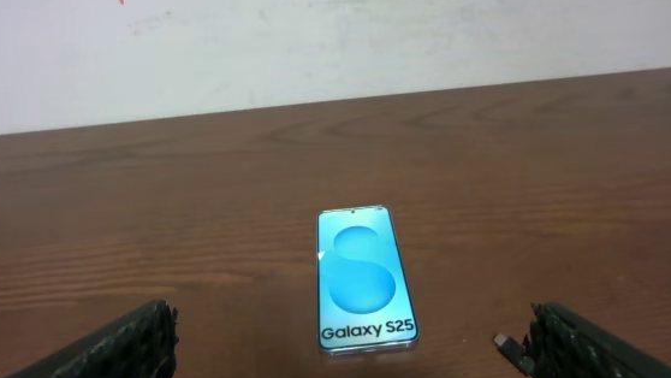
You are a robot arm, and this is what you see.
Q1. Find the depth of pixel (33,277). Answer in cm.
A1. I'd say 34.3 cm.

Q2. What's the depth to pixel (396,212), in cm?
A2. Around 38.2 cm.

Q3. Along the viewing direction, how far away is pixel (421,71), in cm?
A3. 60.8 cm, roughly.

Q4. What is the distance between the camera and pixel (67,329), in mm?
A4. The camera is 297 mm from pixel (67,329).

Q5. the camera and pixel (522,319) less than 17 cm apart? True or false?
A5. False

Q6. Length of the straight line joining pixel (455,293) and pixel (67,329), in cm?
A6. 29.2 cm

